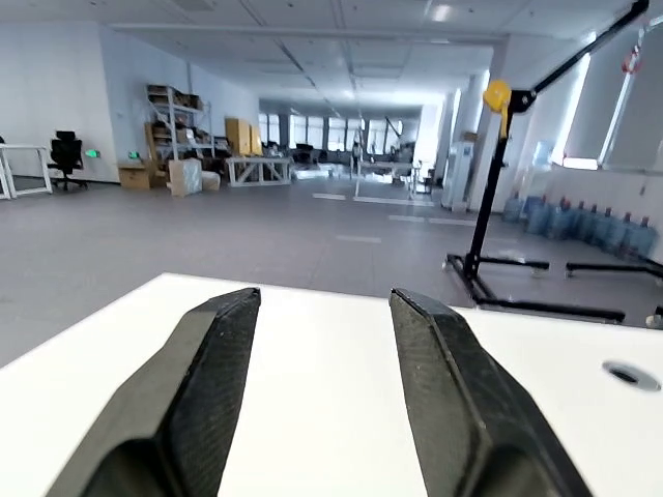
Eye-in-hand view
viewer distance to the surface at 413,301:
8.3 centimeters
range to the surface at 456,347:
6.4 centimeters
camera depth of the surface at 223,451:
7.0 centimeters
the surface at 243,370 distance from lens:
8.2 centimeters
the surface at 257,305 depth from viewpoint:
9.4 centimeters
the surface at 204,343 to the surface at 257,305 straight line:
2.9 centimeters
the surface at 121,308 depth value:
45.4 centimeters
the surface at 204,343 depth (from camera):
6.5 centimeters
